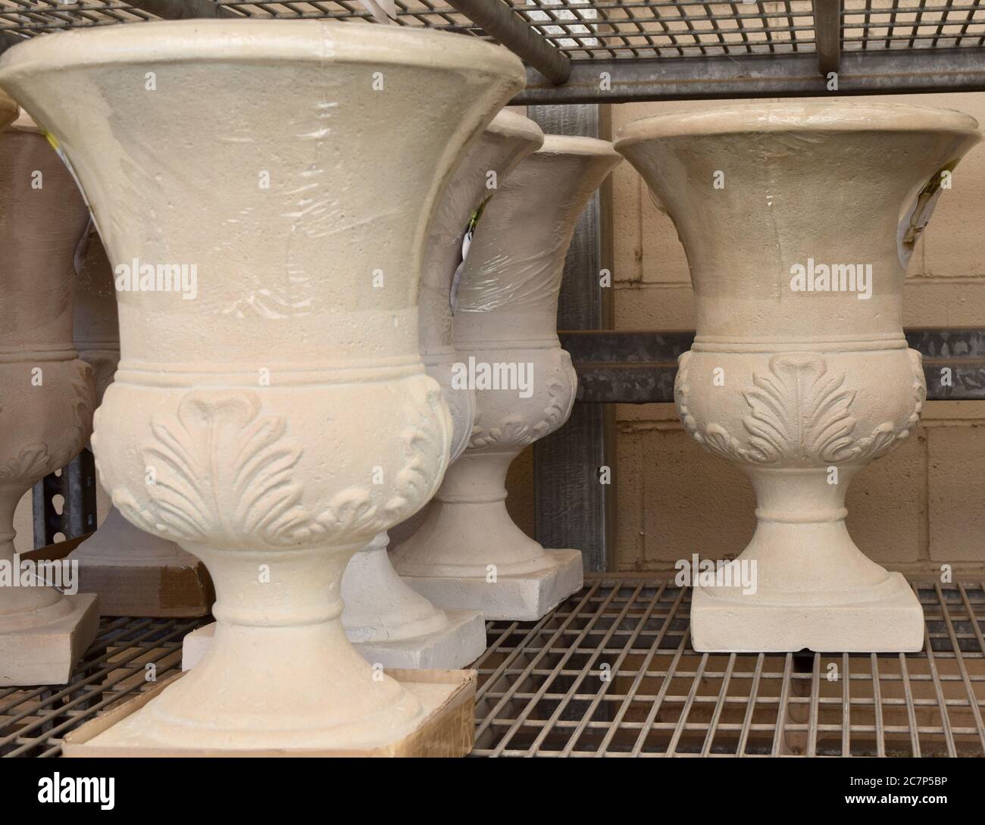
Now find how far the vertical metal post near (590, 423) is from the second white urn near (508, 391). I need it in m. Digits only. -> 0.39
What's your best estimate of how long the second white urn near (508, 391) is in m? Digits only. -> 0.54
